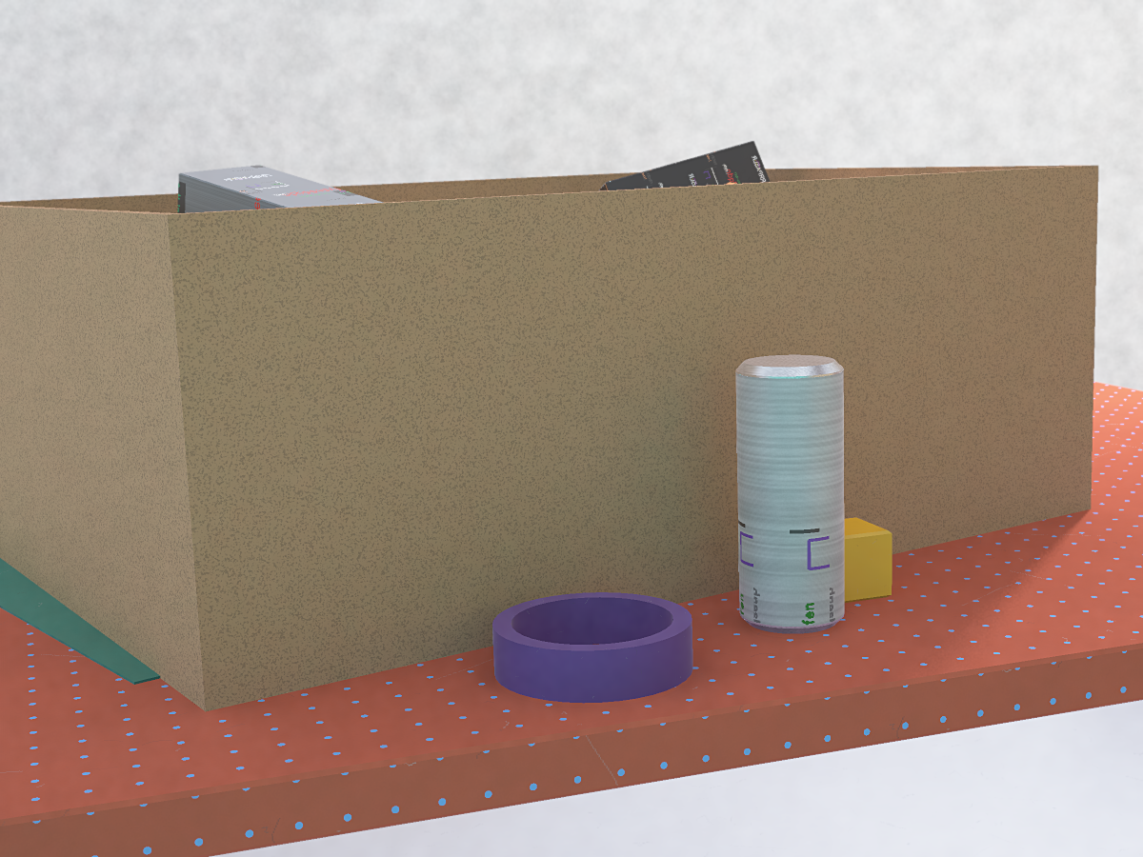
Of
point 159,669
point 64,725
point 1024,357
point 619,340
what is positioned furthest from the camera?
point 1024,357

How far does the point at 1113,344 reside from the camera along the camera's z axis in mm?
3470

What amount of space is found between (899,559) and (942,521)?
0.162 ft

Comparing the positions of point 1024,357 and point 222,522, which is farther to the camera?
point 1024,357

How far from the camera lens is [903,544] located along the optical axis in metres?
0.95

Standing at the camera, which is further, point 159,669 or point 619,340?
point 619,340

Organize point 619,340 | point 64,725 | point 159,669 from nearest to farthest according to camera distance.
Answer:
point 64,725 < point 159,669 < point 619,340

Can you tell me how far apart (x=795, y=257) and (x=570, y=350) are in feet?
0.50

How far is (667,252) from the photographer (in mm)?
827

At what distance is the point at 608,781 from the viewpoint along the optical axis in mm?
685

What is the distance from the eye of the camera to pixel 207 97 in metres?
3.63

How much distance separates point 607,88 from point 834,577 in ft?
9.29

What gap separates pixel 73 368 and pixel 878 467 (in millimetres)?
448

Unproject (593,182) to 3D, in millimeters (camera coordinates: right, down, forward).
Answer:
(18, -194, 1266)

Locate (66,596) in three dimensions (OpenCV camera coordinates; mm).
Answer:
(-279, 93, 888)

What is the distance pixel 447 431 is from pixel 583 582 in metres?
0.12

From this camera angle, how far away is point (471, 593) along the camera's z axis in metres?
0.79

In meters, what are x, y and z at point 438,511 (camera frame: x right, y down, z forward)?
(-0.064, 0.040, 0.771)

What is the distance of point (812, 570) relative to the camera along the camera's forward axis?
0.79 metres

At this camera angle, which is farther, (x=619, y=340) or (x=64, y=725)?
(x=619, y=340)

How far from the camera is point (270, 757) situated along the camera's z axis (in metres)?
0.66

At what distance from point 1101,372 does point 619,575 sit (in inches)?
113.49

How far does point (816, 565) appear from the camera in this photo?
0.79 metres
